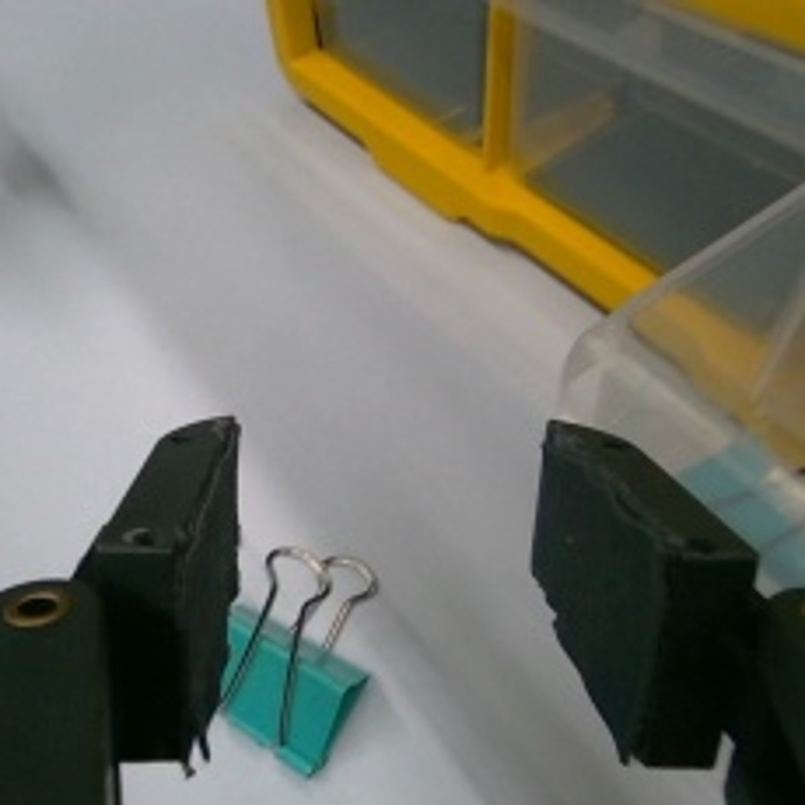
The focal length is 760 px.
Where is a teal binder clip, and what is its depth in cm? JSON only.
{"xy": [292, 687], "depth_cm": 18.9}
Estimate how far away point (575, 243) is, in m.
0.254
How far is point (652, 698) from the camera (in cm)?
7.4
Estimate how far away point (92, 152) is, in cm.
36.5
